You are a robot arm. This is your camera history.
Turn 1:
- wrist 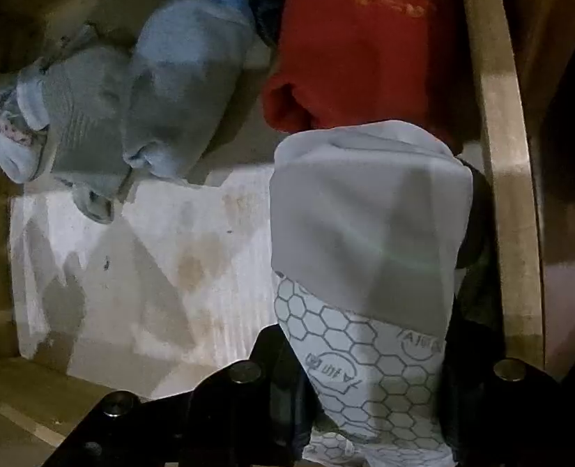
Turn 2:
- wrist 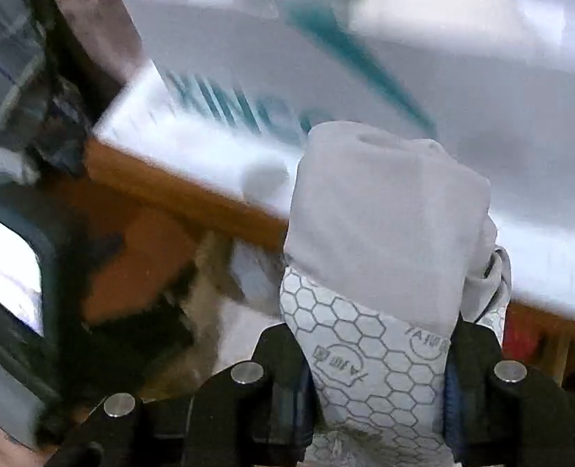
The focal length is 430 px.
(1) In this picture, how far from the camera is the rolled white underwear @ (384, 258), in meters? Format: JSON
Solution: {"result_m": 0.088}
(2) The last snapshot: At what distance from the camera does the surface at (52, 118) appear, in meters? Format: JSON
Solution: {"result_m": 0.895}
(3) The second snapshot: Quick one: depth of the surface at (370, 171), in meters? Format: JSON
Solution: {"result_m": 0.092}
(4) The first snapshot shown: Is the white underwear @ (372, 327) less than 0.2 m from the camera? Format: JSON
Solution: {"result": true}
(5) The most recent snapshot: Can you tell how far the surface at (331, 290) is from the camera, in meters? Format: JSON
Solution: {"result_m": 0.089}
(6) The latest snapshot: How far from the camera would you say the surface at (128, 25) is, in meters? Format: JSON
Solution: {"result_m": 0.664}
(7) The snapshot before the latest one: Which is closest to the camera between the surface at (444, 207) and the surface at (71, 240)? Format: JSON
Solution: {"result": "surface at (444, 207)"}
